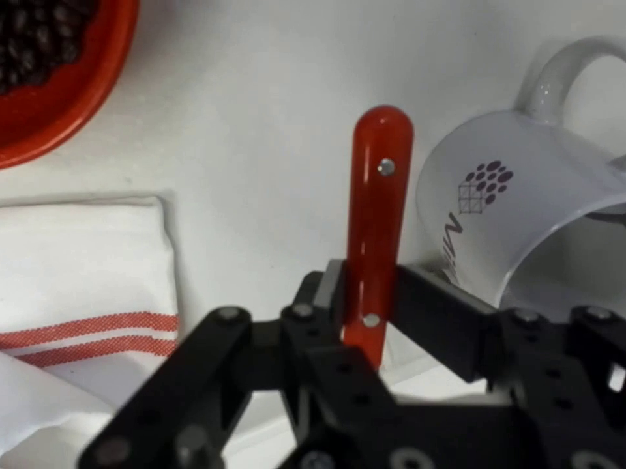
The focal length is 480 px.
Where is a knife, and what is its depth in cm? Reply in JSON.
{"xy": [381, 195], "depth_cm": 14.7}
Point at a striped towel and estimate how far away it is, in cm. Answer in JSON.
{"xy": [57, 243], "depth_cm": 26.1}
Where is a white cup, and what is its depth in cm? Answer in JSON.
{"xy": [539, 162], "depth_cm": 18.6}
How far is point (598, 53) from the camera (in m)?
0.19
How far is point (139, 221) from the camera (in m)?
0.26
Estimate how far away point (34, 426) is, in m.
0.23
